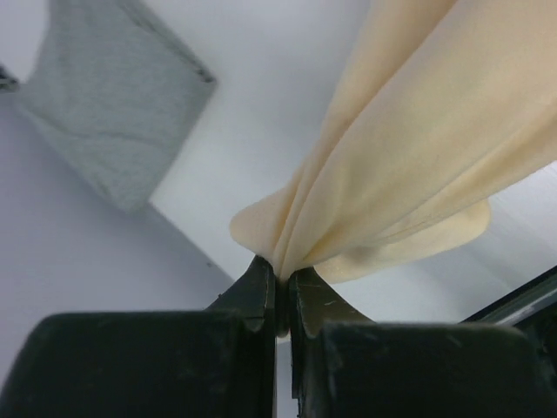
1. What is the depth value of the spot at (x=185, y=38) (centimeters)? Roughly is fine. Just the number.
35
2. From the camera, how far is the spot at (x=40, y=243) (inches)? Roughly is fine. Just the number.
16
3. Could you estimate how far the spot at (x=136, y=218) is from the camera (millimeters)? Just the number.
492
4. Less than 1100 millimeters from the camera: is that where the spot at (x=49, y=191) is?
Yep
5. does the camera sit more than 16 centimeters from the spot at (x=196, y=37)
Yep
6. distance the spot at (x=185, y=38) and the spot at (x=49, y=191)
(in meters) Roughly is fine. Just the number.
0.29
